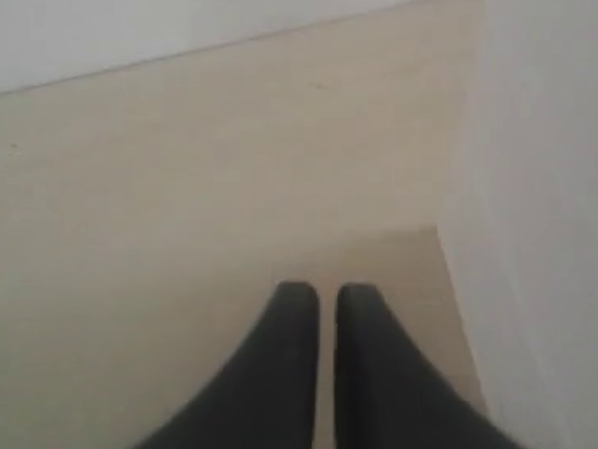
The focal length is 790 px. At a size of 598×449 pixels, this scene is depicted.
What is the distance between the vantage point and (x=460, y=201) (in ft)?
1.157

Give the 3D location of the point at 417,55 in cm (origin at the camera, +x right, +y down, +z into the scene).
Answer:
(7.2, -10.3, 47.6)

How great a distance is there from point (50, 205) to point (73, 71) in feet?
0.278

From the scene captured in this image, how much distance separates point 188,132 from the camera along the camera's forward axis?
1.473 ft

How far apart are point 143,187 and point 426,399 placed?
0.362 meters

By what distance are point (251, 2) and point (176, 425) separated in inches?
16.18

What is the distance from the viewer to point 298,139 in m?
0.442

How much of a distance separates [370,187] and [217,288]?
3.84 inches

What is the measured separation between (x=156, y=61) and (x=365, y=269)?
0.193m

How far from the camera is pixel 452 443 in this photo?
0.235ft

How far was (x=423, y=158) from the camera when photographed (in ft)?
1.415

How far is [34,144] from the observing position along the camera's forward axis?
0.448 meters

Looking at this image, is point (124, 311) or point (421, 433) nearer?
point (421, 433)

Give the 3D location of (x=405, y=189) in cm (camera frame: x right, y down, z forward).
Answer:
(5.7, -1.9, 42.0)

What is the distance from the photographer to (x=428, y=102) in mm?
454

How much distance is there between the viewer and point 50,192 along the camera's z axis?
1.405ft

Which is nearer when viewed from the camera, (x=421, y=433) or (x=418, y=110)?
(x=421, y=433)

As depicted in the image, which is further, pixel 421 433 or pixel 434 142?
pixel 434 142

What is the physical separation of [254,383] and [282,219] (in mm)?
325

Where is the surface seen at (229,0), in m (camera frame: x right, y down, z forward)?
(-0.041, -0.130, 0.453)

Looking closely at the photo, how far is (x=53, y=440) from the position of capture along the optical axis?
0.352 meters
